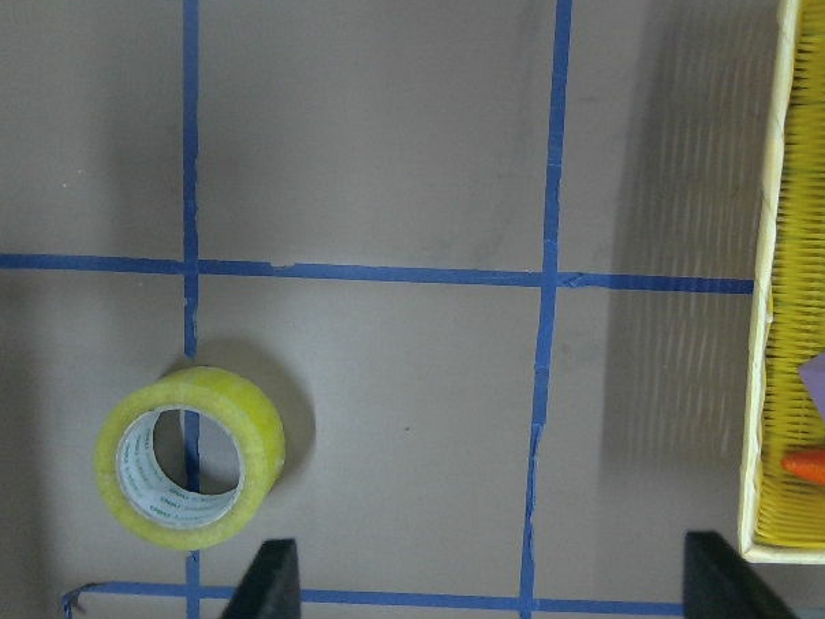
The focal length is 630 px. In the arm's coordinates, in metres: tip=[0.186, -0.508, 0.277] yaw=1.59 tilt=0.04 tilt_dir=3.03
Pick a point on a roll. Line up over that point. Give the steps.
Roll: pixel (165, 514)
Going straight down, the gripper lands at: (458, 380)
Error right in the picture ~ -0.195 m
Error up in the picture ~ -0.080 m
Picture right, in the arm's axes = (cos(yaw), sin(yaw)) = (cos(1.59), sin(1.59)) = (-0.019, 1.000)
Picture up, in the arm's axes = (-sin(yaw), cos(yaw)) = (-1.000, -0.019)
Move = error right * picture right + error up * picture up = -0.195 * (-0.019, 1.000) + (-0.080) * (-1.000, -0.019) = (0.084, -0.193) m
Target = tip + move = (0.186, -0.508) + (0.084, -0.193) = (0.270, -0.701) m
Distance to move = sqrt(0.084**2 + (-0.193)**2) = 0.210 m
Lined up already (within 0.02 m)? 0.210 >= 0.02, so no
